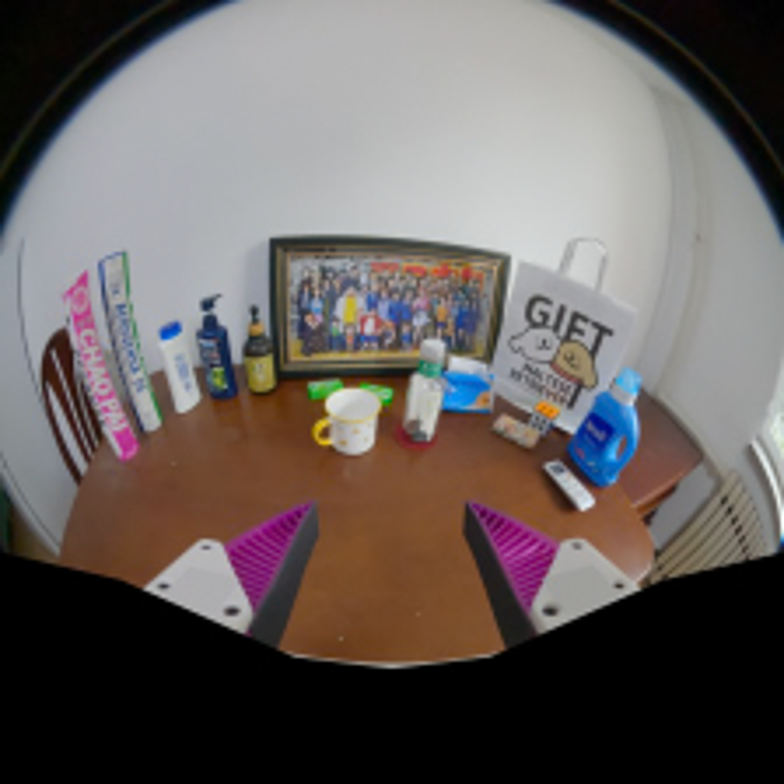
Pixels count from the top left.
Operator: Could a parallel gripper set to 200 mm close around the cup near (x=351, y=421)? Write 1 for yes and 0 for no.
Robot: 1
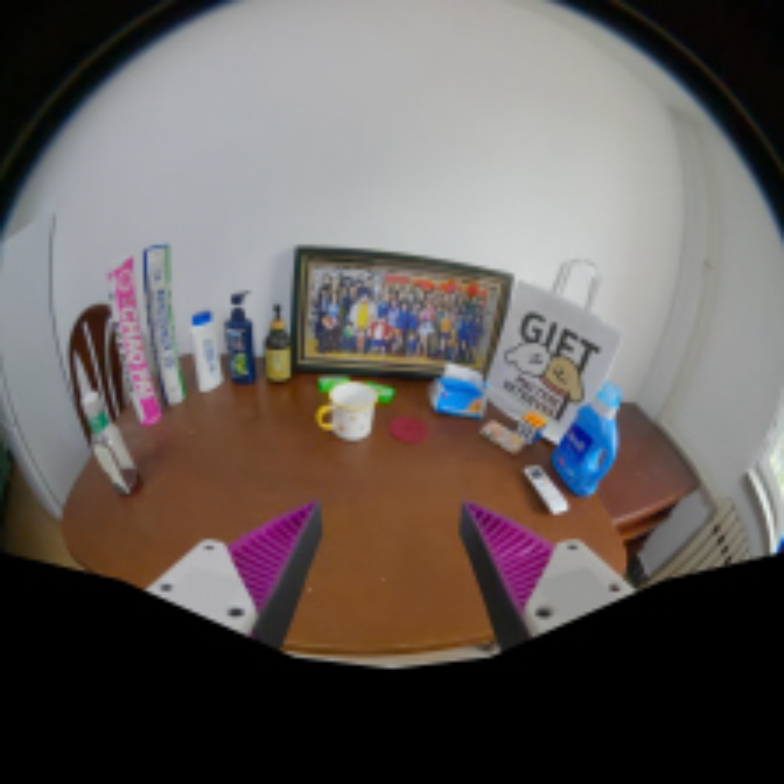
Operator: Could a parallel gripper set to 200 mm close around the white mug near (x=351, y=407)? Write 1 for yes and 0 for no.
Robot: 1
